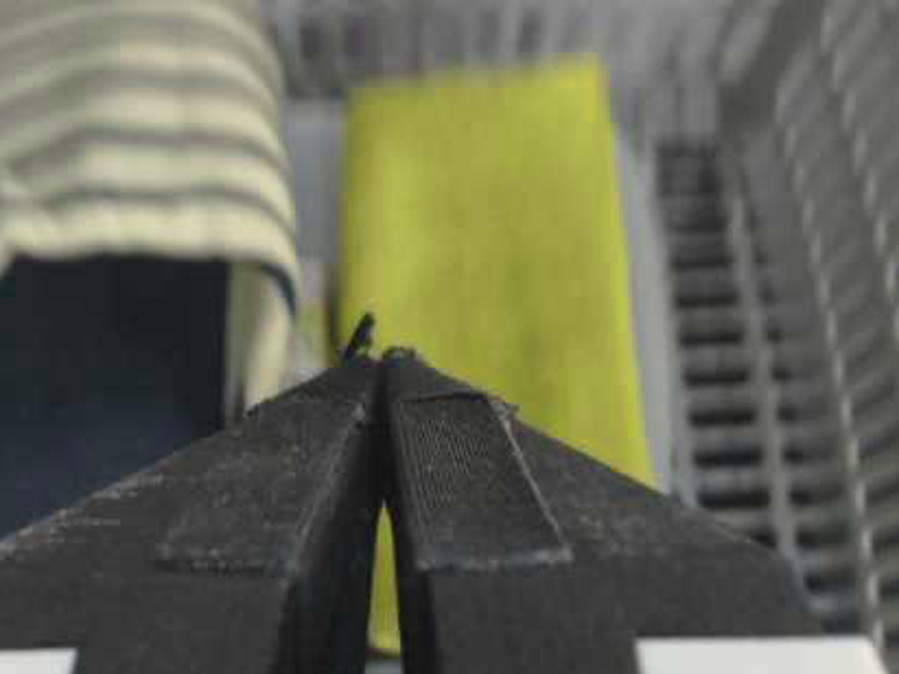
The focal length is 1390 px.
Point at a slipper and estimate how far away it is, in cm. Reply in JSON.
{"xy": [86, 136], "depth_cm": 35.6}
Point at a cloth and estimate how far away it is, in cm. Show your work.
Position in the image: (488, 243)
Edge pixels: (337, 297), (627, 267)
Apparent size = √((627 - 337)² + (297 - 267)²) = 292 px
Real size ≈ 7.8 cm
Depth = focal length × real size / apparent size = 1390 × 7.8 / 292 = 37.1 cm
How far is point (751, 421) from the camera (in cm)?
49.0
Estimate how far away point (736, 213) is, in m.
0.51
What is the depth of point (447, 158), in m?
0.39
